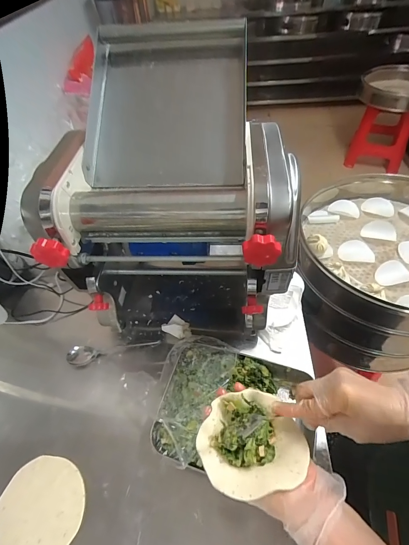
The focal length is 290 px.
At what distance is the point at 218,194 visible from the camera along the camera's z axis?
39.7 centimetres

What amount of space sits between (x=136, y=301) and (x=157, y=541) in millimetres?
427

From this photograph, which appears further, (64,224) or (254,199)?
(64,224)

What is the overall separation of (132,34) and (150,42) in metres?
0.03

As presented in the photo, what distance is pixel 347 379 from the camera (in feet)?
1.07

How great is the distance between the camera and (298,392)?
35.2cm

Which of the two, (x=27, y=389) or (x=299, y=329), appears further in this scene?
(x=27, y=389)

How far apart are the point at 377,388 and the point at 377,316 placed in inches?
16.68

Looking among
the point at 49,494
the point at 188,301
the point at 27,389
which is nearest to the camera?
the point at 49,494

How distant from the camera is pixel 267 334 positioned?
606 mm

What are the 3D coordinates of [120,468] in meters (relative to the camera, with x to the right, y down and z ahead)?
(-0.139, 0.323, 0.482)

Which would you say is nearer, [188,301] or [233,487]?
[233,487]

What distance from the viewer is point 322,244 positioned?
81.1 centimetres

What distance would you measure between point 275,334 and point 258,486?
33.2 cm

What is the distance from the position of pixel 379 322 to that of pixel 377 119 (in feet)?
6.44

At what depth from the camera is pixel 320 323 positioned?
806 millimetres

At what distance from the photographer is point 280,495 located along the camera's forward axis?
0.29 m

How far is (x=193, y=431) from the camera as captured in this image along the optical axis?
0.47 m

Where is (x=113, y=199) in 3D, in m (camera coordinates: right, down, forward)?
(-0.127, -0.102, 0.407)

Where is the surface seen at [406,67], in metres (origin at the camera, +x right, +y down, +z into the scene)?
(1.369, -1.387, 1.977)

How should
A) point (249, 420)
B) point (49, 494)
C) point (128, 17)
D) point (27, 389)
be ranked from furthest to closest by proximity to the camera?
point (128, 17) → point (27, 389) → point (49, 494) → point (249, 420)

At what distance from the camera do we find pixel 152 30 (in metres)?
0.49

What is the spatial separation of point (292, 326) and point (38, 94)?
1.14m
